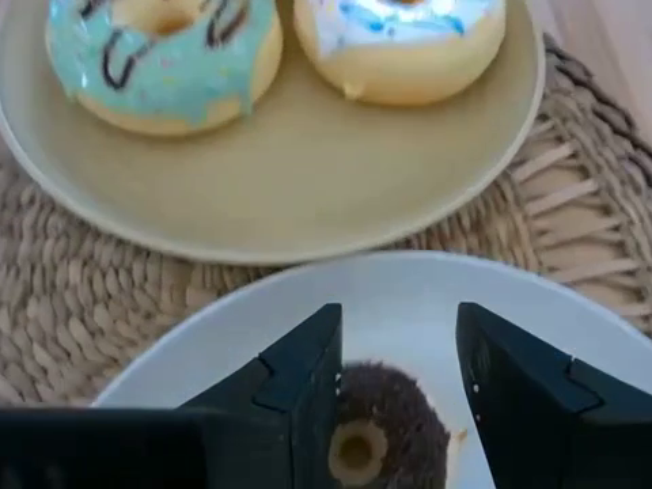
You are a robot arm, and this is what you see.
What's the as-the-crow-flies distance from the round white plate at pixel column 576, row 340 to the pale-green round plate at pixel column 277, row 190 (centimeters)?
About 10.9 cm apart.

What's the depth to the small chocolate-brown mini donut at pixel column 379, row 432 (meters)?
I'd estimate 0.108 m.

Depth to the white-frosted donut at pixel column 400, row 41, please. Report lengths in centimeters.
15.0 cm, roughly.

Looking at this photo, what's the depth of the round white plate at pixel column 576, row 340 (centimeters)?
Depth: 12.1 cm.

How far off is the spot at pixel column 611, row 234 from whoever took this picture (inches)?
Around 6.2 in.

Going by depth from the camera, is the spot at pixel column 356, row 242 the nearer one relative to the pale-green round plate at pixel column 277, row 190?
Yes

